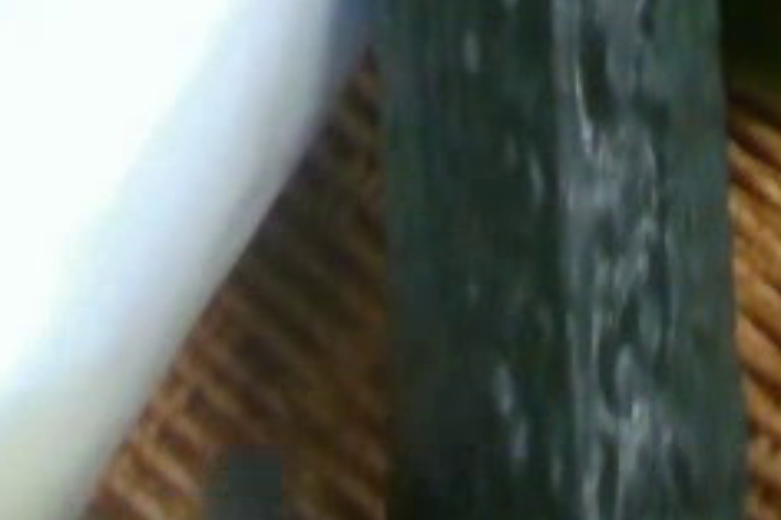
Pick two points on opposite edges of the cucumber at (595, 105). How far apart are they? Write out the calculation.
Actual size ≈ 3.4 cm
Edges: (384, 111), (721, 103)
Size in pixels = √((721 − 384)² + (111 − 103)²) = 337 px
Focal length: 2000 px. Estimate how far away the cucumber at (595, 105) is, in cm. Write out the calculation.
Depth = focal length × actual size ÷ size in pixels = 2000 × 3.4 ÷ 337 = 20.2 cm
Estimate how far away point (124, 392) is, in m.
0.21
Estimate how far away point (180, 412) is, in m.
0.25
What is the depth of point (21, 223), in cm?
19.8
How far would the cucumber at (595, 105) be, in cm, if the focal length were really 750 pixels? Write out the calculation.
Depth = focal length × actual size ÷ size in pixels = 750 × 3.4 ÷ 337 = 7.6 cm
